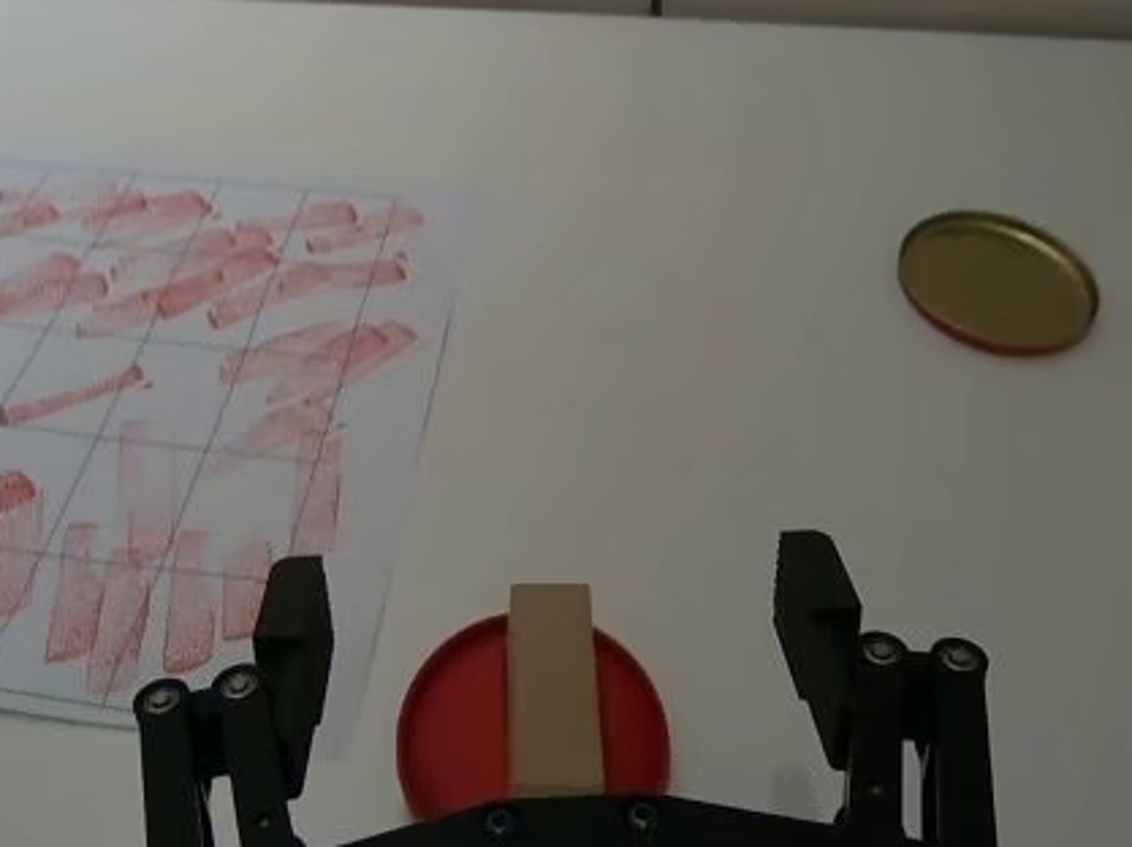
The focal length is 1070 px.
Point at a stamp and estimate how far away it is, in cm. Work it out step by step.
Location: (552, 688)
Endpoints: (508, 691), (595, 688)
Size in the image = sqrt((595 - 508)^2 + (691 - 688)^2) = 87 px
True size: about 1.8 cm
Distance = focal length * true size / size in the image = 1070 * 1.8 / 87 = 22.1 cm
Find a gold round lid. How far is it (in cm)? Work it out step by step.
Location: (994, 283)
Endpoints: (898, 251), (1094, 316)
Size in the image = sqrt((1094 - 898)^2 + (316 - 251)^2) = 206 px
True size: about 6.6 cm
Distance = focal length * true size / size in the image = 1070 * 6.6 / 206 = 34.3 cm
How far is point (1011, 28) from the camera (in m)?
0.476
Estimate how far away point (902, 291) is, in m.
0.361
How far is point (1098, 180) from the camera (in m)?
0.403
